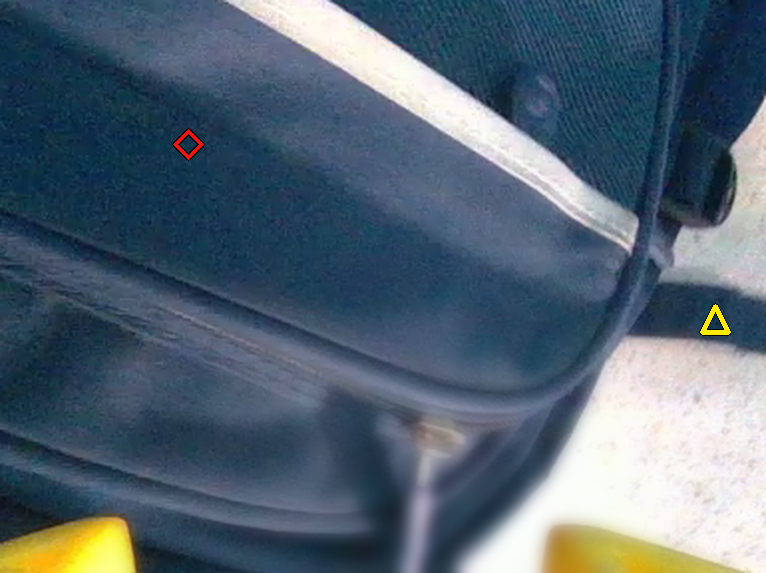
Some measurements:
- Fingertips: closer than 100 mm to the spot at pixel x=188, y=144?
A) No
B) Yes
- B
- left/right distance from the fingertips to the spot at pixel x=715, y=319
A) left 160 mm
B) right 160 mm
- B
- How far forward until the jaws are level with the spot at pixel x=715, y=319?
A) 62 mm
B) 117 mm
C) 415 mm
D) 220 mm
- D
